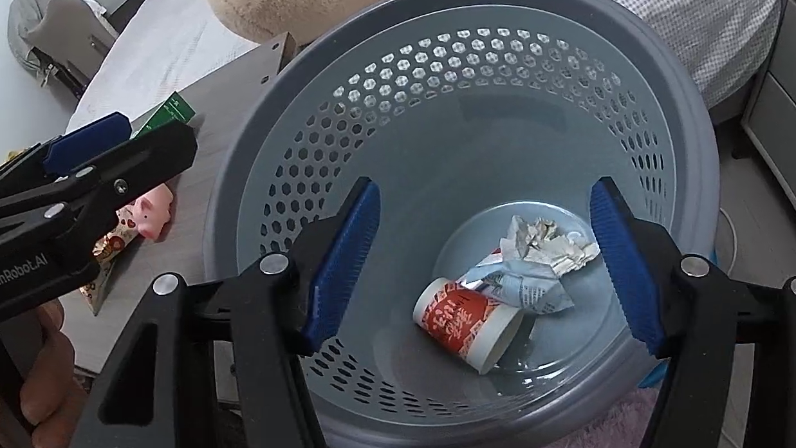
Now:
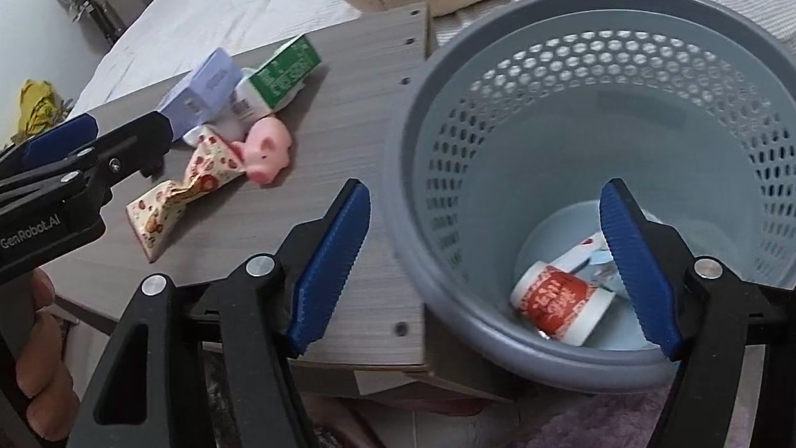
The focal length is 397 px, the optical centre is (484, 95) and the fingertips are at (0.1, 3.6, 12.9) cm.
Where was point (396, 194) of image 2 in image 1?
[211, 251]
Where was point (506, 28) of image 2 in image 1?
[335, 51]
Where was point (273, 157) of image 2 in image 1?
[153, 216]
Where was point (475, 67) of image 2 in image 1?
[307, 100]
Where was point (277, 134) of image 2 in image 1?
[156, 193]
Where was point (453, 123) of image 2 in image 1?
[292, 163]
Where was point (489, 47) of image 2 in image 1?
[319, 74]
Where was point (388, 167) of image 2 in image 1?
[211, 222]
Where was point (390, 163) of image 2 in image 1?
[210, 219]
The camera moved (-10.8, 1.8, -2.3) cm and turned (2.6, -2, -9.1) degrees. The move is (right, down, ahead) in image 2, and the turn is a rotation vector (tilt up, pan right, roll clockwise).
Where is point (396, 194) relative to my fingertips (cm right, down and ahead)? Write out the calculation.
Match in image 1: (211, 251)
Lens distortion: too large to triangulate
Depth ≈ 18.6 cm
Right of the camera ≈ -4.3 cm
Down from the camera ≈ 4.8 cm
Offset = (right, down, depth) - fingertips = (-4.3, 4.8, 18.6) - (0.1, 3.6, 12.9) = (-4.4, 1.2, 5.7) cm
If I closed now, would that point be between the fingertips? no
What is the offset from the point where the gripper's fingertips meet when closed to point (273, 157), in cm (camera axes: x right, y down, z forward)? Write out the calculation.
Match in image 1: (153, 216)
Lens distortion: too large to triangulate
Depth ≈ 23.3 cm
Right of the camera ≈ -13.9 cm
Down from the camera ≈ 4.1 cm
Offset = (right, down, depth) - fingertips = (-13.9, 4.1, 23.3) - (0.1, 3.6, 12.9) = (-14.0, 0.5, 10.4) cm
If I closed now, would that point be between the fingertips? no
